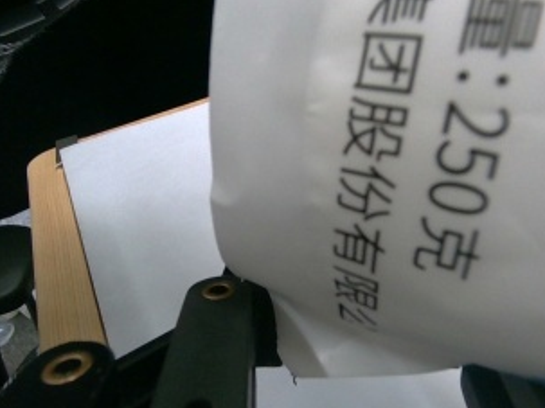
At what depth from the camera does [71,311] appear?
0.25 m

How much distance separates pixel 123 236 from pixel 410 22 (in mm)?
261

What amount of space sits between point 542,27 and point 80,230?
1.031 feet

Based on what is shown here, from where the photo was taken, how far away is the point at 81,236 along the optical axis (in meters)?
0.29

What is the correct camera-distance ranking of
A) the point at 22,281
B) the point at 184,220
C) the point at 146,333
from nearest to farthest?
the point at 146,333
the point at 184,220
the point at 22,281

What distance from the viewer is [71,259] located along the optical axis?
0.931ft

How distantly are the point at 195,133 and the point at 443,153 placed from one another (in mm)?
322

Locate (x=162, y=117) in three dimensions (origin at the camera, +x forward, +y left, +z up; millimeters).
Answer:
(382, 103, 82)

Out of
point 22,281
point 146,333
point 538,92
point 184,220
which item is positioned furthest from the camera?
point 22,281

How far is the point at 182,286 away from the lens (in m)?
0.23

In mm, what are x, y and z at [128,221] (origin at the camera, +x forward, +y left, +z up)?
(285, 100, -13)

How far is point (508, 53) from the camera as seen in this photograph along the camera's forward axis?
0.04 m

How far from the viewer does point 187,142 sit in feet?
1.12

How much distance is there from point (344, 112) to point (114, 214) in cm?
27.2

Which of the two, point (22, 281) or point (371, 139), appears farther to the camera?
point (22, 281)

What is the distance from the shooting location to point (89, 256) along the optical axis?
274 mm

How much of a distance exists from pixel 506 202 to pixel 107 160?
345 millimetres

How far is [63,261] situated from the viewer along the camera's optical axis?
0.28 m

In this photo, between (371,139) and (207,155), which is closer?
(371,139)

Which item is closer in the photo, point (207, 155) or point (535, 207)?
point (535, 207)

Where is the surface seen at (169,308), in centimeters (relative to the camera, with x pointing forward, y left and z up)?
(21.6, 5.5, -5.6)

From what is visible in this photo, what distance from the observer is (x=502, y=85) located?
0.04 m
